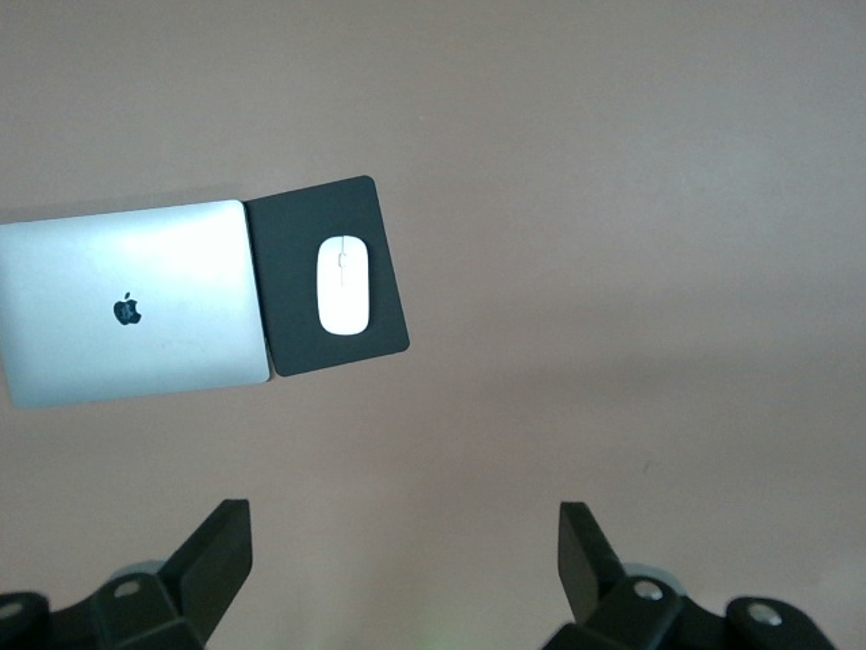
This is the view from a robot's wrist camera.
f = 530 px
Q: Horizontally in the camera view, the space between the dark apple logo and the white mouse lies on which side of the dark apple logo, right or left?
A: right
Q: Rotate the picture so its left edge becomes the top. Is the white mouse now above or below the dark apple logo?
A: below
